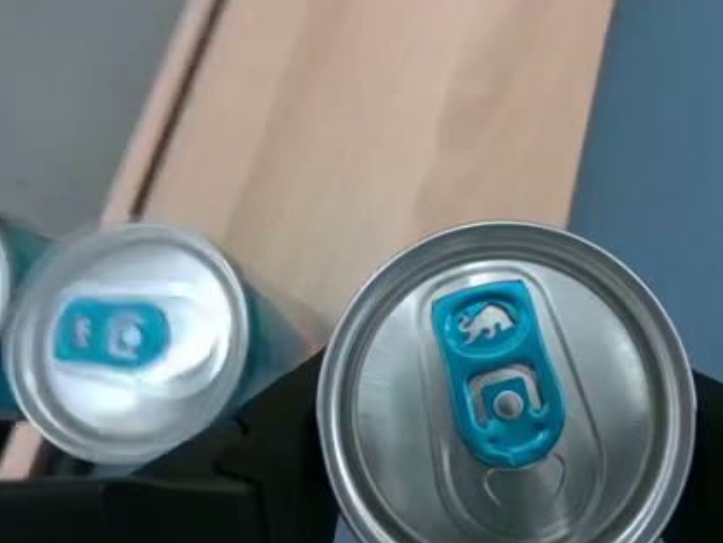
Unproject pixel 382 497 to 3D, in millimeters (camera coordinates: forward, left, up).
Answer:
(79, -3, -32)

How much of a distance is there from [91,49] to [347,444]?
1.328 metres

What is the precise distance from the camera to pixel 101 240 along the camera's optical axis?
0.135 m

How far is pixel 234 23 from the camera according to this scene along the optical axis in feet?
0.993

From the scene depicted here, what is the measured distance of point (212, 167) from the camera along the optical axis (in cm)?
28.1

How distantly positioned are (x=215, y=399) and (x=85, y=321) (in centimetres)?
3.3

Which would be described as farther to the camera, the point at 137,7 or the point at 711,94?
the point at 137,7

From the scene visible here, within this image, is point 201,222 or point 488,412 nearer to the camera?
point 488,412

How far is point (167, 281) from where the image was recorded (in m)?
0.132

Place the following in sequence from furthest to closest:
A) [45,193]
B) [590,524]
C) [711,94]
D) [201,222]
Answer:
[45,193] → [711,94] → [201,222] → [590,524]

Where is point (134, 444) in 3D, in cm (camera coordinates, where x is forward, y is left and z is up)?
(12.6, 4.8, -3.7)

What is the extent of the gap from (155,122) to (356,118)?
10.8 centimetres

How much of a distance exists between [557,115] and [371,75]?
0.097 meters

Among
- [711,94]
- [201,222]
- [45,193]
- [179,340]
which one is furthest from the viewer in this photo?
[45,193]

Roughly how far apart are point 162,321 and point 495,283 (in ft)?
0.255

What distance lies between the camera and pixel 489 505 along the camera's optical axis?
0.078 meters

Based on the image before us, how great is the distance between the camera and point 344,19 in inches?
11.75

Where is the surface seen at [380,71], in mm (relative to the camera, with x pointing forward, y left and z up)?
(289, -10, 102)

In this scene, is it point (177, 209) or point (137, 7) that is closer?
point (177, 209)

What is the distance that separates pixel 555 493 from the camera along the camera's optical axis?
0.250ft

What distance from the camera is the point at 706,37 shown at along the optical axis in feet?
1.065

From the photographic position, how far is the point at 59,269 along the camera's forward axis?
13.3 cm

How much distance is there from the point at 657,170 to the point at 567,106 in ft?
0.249
